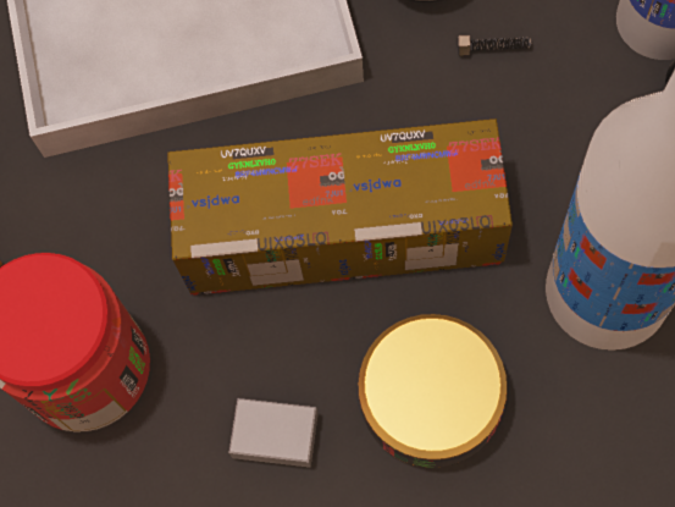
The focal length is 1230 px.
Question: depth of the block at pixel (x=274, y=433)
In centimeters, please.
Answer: approx. 71.4cm

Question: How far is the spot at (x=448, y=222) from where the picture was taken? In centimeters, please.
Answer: approx. 70.1cm

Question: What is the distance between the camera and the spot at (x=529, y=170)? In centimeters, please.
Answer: approx. 78.2cm

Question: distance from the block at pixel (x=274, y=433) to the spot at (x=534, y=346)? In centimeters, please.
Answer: approx. 16.5cm

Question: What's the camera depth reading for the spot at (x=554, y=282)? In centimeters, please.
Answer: approx. 71.6cm

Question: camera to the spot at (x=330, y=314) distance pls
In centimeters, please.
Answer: approx. 75.6cm

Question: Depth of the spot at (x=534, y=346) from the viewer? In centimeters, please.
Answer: approx. 74.3cm

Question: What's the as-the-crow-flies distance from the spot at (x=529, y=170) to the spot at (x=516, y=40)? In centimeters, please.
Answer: approx. 8.9cm

